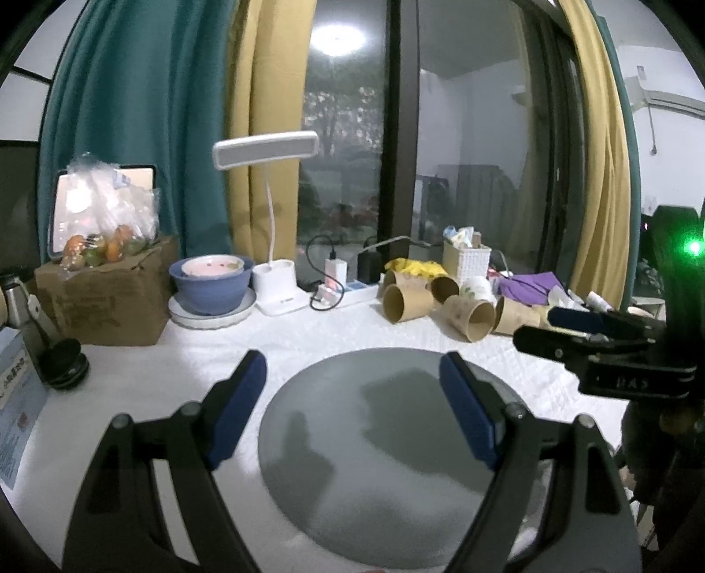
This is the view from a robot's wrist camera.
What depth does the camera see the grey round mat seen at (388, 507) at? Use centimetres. about 16.5 centimetres
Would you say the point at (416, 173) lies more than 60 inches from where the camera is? no
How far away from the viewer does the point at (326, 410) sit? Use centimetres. about 27.6 centimetres
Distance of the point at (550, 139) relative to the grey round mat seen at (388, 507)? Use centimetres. about 139.2 centimetres
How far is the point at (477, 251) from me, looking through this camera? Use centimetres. about 59.2 centimetres
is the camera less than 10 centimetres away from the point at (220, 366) no
